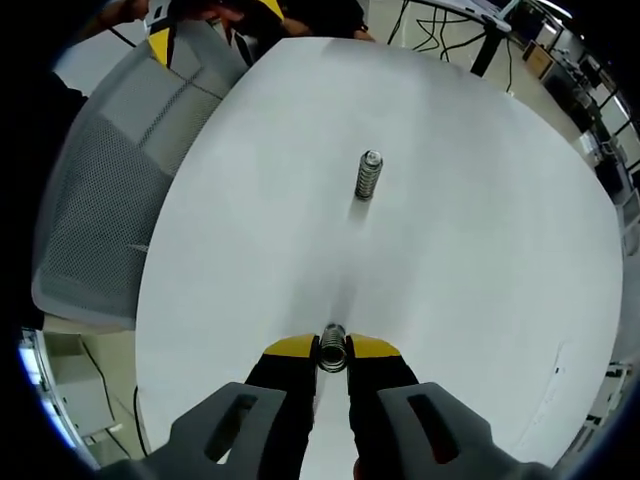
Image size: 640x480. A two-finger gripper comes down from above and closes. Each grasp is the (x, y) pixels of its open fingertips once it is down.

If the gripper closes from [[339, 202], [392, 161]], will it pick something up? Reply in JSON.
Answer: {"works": true}

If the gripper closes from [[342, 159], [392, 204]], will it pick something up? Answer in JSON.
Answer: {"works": true}

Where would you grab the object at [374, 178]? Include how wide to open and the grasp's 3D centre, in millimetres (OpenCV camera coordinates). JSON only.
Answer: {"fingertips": [[343, 174], [391, 186]], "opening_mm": 38, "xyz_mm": [30, -49, 154]}

